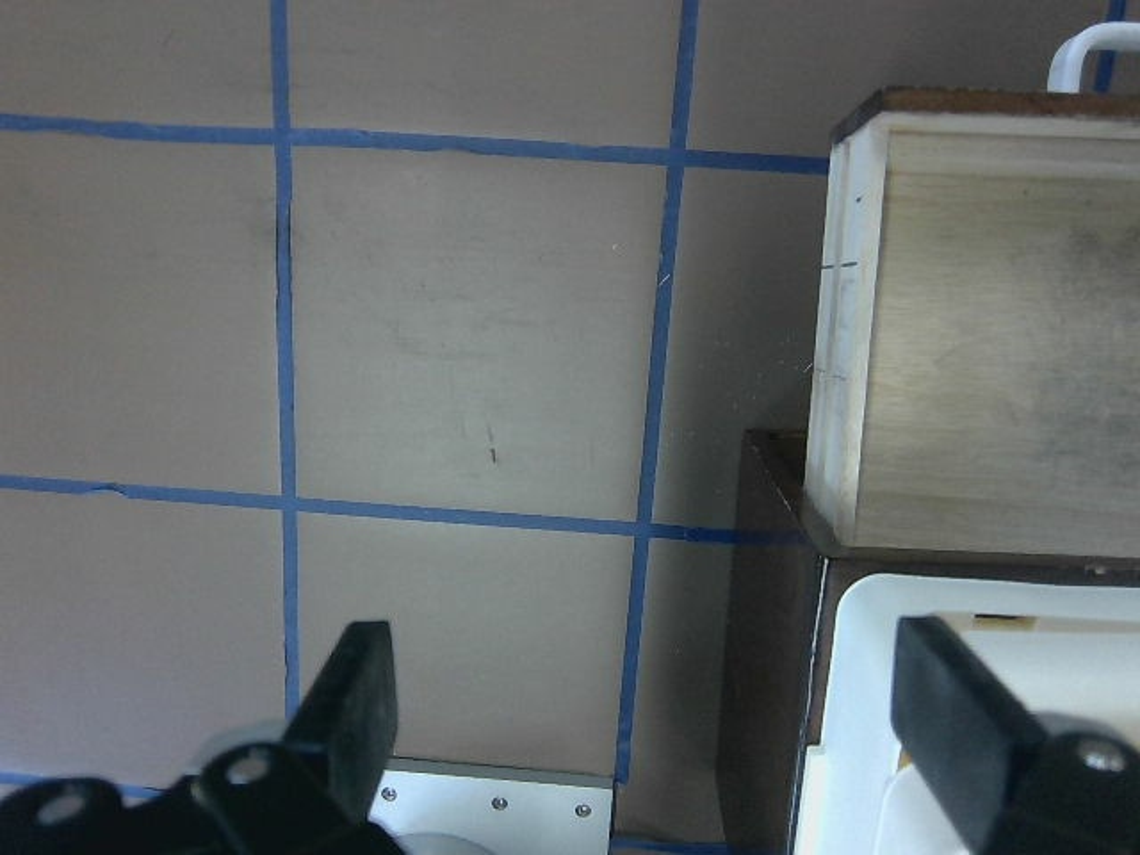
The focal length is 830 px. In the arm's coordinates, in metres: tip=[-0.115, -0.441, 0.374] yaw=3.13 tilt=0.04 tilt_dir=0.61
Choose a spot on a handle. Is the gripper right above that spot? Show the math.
Handle: pixel (1107, 36)
Going straight down, the gripper lands at: (633, 351)
Offset right in the image ≈ 0.192 m
Offset up in the image ≈ 0.147 m
Image right, in the arm's axes = (cos(yaw), sin(yaw)) = (cos(3.13), sin(3.13)) = (-1.000, 0.012)
Image up, in the arm's axes = (-sin(yaw), cos(yaw)) = (-0.012, -1.000)
Move = offset right × image right + offset up × image up = 0.192 × (-1.000, 0.012) + 0.147 × (-0.012, -1.000) = (-0.194, -0.145) m
New position = tip + move = (-0.115, -0.441) + (-0.194, -0.145) = (-0.309, -0.586) m
Length of the move = √((-0.194)² + (-0.145)²) = 0.242 m
Lined up (within 0.02 m)? 0.242 ≥ 0.02, so no
